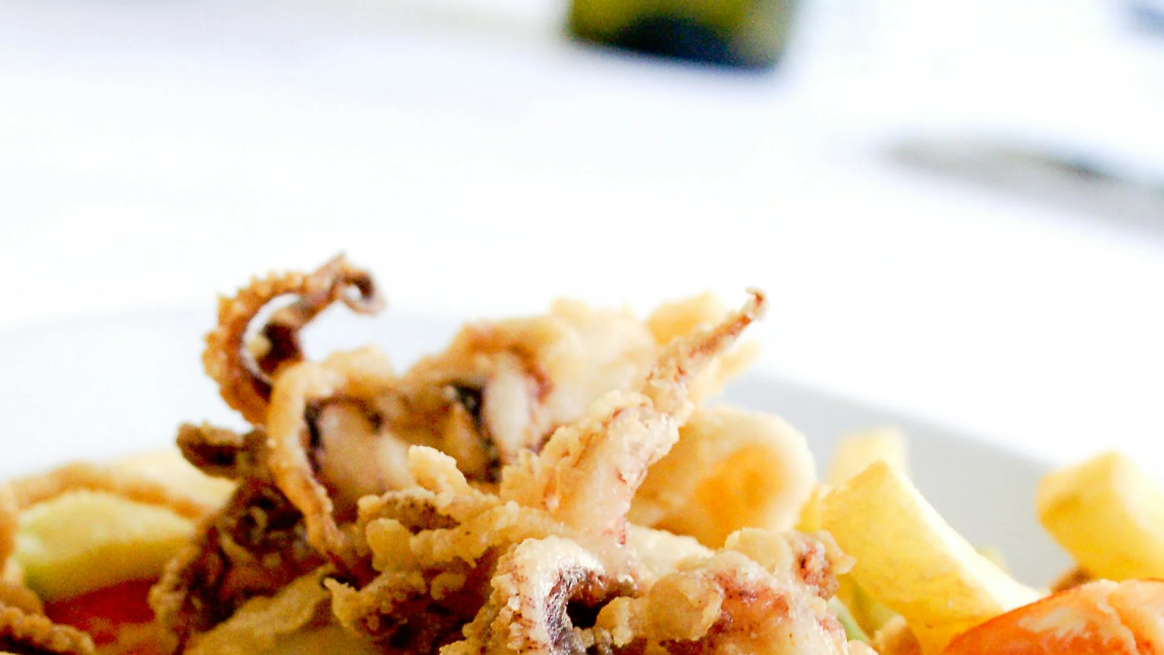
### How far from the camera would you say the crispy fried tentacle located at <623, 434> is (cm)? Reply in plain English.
In this image, the depth of the crispy fried tentacle located at <623, 434> is roughly 34.3 cm.

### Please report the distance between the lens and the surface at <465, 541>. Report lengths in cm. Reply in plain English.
Relative to the camera, the surface at <465, 541> sits at a depth of 34.5 cm.

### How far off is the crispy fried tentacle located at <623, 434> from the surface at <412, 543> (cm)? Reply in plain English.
distance from the surface at <412, 543> to the crispy fried tentacle located at <623, 434> is roughly 3.0 cm

